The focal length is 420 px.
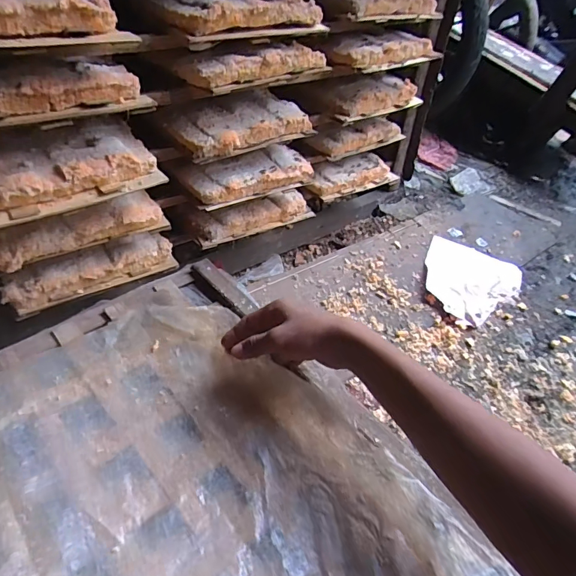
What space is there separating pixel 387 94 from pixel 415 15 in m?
0.13

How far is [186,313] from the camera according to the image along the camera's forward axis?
1.661ft

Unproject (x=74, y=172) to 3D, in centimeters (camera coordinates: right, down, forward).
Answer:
(-24.2, -13.1, 47.7)

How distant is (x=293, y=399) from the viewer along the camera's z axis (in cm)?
45.7

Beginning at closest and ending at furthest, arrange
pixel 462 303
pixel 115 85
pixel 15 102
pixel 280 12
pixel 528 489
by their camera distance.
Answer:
pixel 528 489 < pixel 15 102 < pixel 115 85 < pixel 280 12 < pixel 462 303

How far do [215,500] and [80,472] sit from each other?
0.415ft

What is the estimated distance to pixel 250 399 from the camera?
45.4cm

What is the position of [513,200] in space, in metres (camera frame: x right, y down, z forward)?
(0.653, -0.252, 1.217)

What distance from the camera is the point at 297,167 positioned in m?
0.70

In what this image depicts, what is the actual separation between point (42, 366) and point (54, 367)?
13mm

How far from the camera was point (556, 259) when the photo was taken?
1.00 meters

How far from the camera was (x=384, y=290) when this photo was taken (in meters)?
0.85

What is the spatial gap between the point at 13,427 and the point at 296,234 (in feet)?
2.08

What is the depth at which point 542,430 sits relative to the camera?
663 mm

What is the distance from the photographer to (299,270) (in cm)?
84.3

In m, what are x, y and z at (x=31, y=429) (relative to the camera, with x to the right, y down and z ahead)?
(-0.246, 0.135, 0.402)

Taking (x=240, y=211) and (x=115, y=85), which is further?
(x=240, y=211)

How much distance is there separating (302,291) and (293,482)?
0.44 meters

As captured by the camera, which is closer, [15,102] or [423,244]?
[15,102]

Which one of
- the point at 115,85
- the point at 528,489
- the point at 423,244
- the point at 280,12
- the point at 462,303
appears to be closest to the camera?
the point at 528,489

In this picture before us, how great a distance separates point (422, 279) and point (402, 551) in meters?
0.61

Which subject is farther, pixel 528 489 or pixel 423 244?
pixel 423 244

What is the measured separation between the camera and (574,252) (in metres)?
1.04
